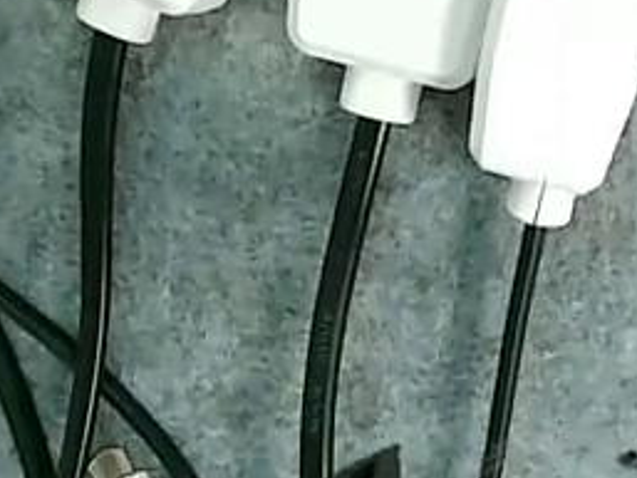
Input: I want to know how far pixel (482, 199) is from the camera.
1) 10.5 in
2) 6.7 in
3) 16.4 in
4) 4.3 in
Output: 2)
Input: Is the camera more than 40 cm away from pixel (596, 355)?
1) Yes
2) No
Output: 2)
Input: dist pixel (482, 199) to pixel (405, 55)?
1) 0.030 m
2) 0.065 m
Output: 1)
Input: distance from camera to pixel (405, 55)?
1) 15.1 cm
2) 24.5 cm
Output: 1)
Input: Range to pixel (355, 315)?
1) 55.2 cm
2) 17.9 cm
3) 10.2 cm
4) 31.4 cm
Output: 2)
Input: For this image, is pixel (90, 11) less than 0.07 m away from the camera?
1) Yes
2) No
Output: 2)
